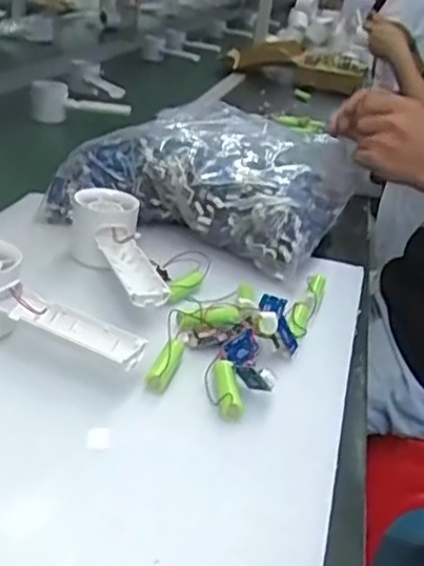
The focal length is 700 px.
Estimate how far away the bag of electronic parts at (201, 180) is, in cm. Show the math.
Endpoints: (74, 148), (340, 215)
Actual size ≈ 30.8 cm
Size in the image = √((340 − 74)² + (215 − 148)²) = 274 px
Depth = focal length × actual size / size in the image = 700 × 30.8 / 274 = 78.7 cm
